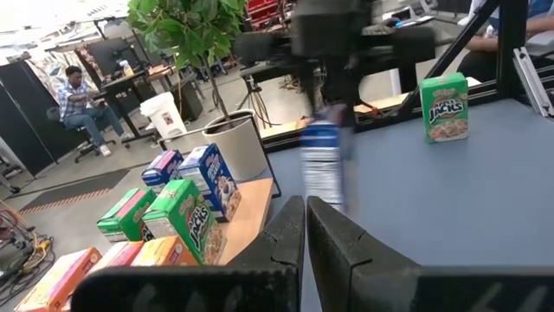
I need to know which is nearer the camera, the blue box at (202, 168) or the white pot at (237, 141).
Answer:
the blue box
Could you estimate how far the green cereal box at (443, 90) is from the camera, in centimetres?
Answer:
Roughly 50.3 centimetres.
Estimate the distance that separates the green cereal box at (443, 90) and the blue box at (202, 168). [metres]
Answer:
About 0.442 metres.
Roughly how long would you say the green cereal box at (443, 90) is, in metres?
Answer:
0.125 metres end to end.
